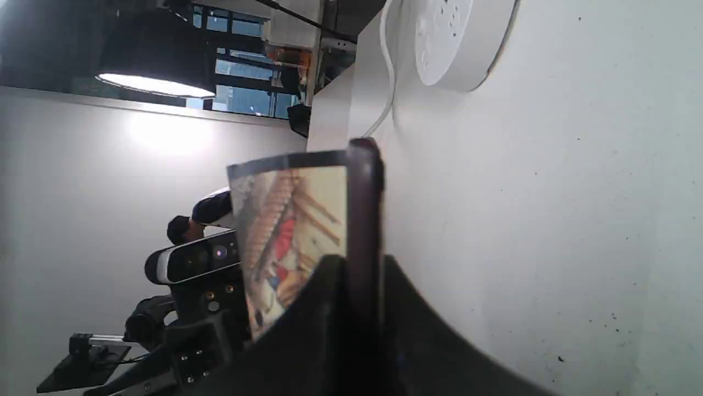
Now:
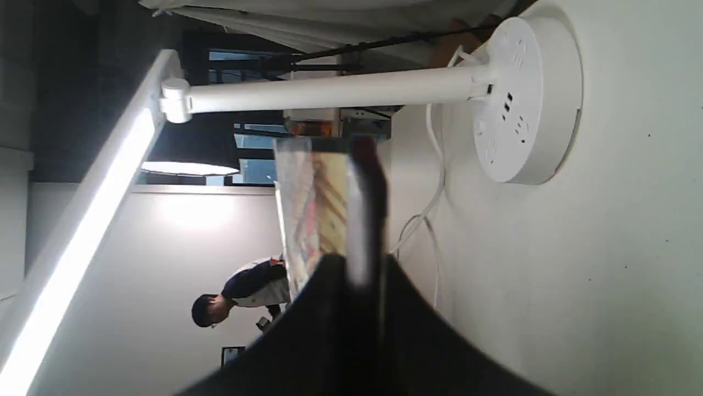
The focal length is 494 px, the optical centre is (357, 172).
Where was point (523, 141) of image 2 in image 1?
[454, 34]
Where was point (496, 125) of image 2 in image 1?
[435, 21]
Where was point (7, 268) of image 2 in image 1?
out of view
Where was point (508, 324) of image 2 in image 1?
[428, 244]
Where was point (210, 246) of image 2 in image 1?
[182, 169]
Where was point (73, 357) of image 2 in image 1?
[36, 266]
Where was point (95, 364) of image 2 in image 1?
[59, 275]
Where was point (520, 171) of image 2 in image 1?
[449, 69]
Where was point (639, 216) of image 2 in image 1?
[557, 115]
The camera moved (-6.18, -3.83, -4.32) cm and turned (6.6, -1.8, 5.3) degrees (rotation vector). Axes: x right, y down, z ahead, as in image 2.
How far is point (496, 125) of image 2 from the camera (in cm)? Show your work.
Same point in image 1: (435, 21)
Lens distortion: small
Without the rotation = (435, 21) rotated by (-6.6, 1.8, -5.3) degrees = (437, 74)
Disparity in x = 437 - 496 = -59 px
Pixels from centre = 437 - 357 = 80 px
Depth = (focal length · move right - pixels from centre · move ahead) / disparity = (494 · (-6.18) - 80 · (-4.32)) / (-59) = (-3052.92 - (-345.6)) / (-59) = -2707.32 / (-59) = 45.9 cm
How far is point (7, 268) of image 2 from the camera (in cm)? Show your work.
Same point in image 1: out of view, so can't triangulate
Depth by eye ≈ 392.4 cm
